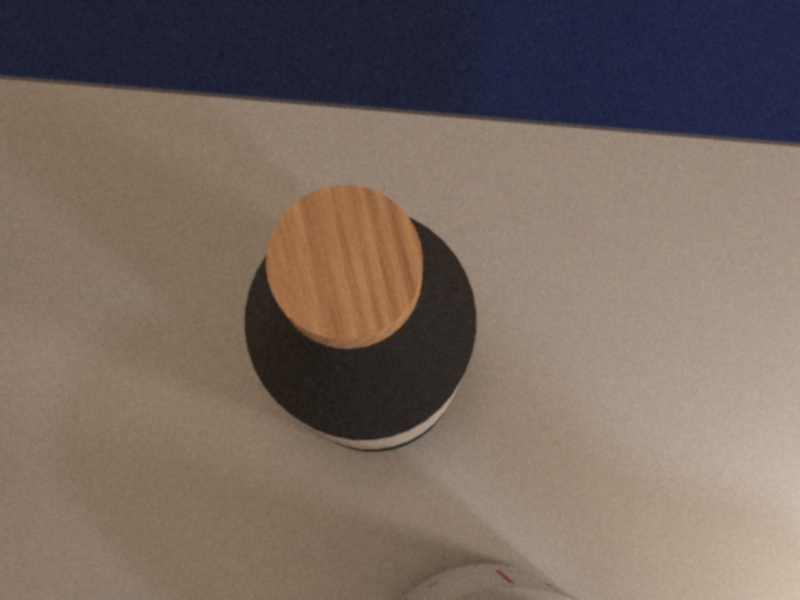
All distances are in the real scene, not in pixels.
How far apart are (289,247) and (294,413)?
0.311 ft

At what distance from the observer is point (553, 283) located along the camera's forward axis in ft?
1.631

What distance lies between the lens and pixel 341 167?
1.652 ft

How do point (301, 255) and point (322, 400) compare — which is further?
point (322, 400)

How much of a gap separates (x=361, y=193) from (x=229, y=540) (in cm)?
24.8

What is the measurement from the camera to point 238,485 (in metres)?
0.488

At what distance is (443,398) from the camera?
35.2cm

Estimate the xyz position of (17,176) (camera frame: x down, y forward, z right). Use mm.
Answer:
(-45, 504, -139)

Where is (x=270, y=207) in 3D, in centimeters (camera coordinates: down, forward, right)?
(-3.4, 50.2, -4.7)

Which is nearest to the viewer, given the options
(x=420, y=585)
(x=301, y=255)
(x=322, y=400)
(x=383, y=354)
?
(x=301, y=255)

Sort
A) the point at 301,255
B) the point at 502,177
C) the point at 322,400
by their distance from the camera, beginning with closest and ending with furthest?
the point at 301,255
the point at 322,400
the point at 502,177

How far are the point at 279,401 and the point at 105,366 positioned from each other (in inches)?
6.31

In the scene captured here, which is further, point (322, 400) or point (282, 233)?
point (322, 400)

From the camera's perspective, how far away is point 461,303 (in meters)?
0.345

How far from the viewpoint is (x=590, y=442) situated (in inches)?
19.27

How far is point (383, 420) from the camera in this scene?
1.130ft

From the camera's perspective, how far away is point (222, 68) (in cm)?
120.3

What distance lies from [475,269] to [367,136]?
63 millimetres

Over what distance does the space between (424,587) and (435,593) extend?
4.8 centimetres

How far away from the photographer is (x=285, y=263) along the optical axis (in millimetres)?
265

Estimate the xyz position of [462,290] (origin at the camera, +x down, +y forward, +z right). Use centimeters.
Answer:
(-0.2, 34.9, 1.6)

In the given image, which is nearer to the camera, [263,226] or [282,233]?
[282,233]
